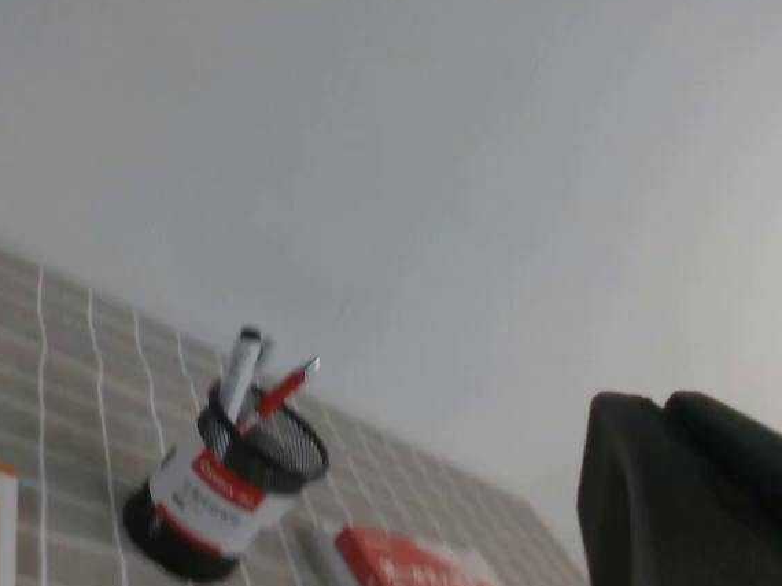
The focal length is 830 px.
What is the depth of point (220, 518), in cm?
49.6
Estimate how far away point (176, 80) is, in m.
0.767
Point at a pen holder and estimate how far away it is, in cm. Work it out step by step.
Pixel: (213, 493)
Edge pixels: (165, 567), (286, 406)
Apparent span = √((286 - 165)² + (567 - 406)²) = 201 px
Real span ≈ 11.9 cm
Distance = focal length · real span / apparent span = 830 · 11.9 / 201 = 49.1 cm
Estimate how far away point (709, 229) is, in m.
1.008
